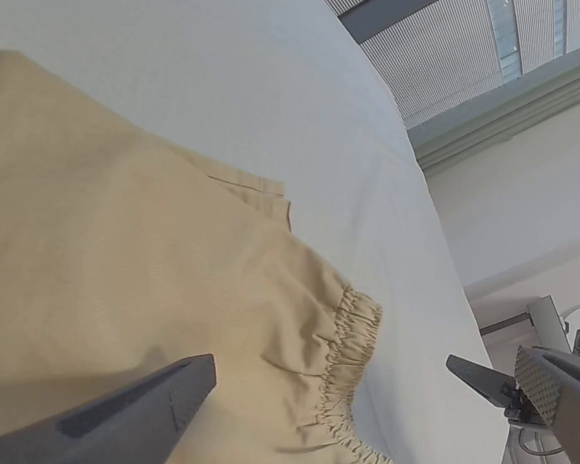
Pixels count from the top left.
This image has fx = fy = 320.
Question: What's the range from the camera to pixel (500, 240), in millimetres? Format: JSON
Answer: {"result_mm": 1623}

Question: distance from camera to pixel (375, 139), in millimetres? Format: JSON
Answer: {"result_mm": 678}

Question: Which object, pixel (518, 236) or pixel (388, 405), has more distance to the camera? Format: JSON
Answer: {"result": "pixel (518, 236)"}

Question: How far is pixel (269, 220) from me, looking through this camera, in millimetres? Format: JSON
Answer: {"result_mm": 199}

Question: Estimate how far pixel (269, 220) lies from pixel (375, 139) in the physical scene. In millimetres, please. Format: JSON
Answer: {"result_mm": 555}

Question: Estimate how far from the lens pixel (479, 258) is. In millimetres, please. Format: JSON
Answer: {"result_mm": 1682}

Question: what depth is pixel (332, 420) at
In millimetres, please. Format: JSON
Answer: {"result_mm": 187}

